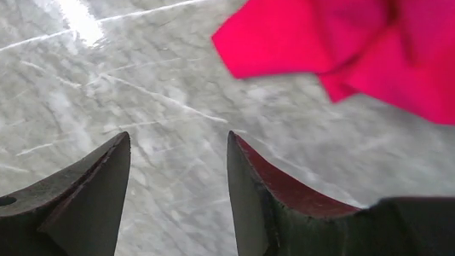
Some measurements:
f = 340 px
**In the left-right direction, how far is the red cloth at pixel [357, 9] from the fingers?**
9.2 centimeters right or so.

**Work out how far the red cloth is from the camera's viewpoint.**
Close to 17.2 centimeters.

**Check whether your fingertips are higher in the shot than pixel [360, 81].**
No.

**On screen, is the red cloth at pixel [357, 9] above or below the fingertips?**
In the picture, the red cloth at pixel [357, 9] is above the fingertips.

